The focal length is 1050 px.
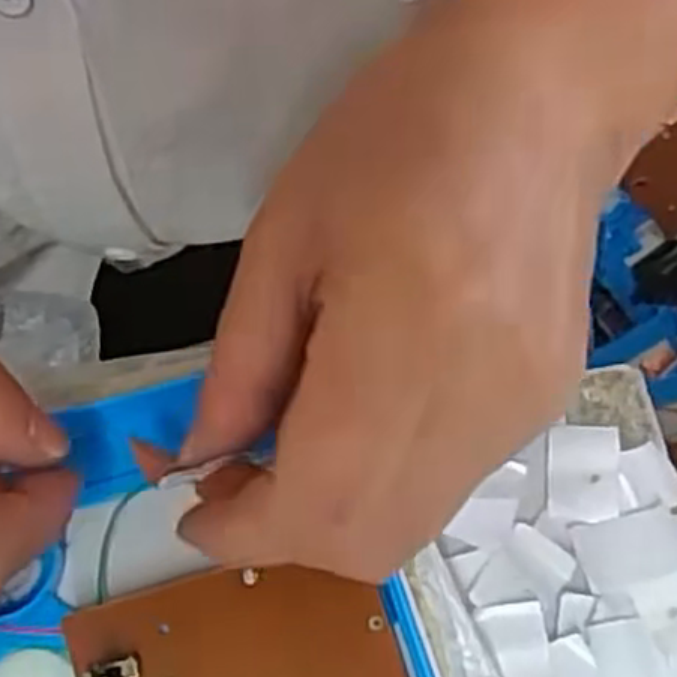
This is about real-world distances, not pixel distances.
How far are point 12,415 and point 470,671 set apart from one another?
0.125 m

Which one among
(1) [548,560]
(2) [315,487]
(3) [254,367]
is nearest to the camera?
(2) [315,487]

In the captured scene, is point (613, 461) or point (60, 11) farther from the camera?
point (613, 461)

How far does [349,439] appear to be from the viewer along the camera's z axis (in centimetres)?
18.8

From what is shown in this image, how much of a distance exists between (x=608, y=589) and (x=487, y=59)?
0.149 metres

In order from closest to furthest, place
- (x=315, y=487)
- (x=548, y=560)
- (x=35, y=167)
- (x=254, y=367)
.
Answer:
(x=315, y=487) < (x=254, y=367) < (x=35, y=167) < (x=548, y=560)

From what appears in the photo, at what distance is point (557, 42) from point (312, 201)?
6.2 centimetres

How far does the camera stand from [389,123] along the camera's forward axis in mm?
214

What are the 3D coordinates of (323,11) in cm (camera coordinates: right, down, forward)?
(-0.4, -8.2, 27.7)

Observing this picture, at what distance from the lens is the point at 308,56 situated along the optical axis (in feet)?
0.920

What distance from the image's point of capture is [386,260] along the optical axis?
192mm

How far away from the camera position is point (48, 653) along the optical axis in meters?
0.249

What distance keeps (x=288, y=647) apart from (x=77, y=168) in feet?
0.423

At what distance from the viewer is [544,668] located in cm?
27.8

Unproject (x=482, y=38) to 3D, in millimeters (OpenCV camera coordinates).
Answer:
(29, -61, 223)

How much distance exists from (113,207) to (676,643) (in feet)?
0.624

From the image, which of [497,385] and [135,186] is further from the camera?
[135,186]

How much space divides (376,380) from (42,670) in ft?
0.406

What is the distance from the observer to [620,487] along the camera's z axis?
0.989ft

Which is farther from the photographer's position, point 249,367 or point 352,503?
point 249,367

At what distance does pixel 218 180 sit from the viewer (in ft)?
0.948

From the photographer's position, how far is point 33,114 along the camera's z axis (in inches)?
9.90

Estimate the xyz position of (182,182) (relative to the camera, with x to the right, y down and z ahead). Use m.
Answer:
(-0.042, -0.041, 0.284)
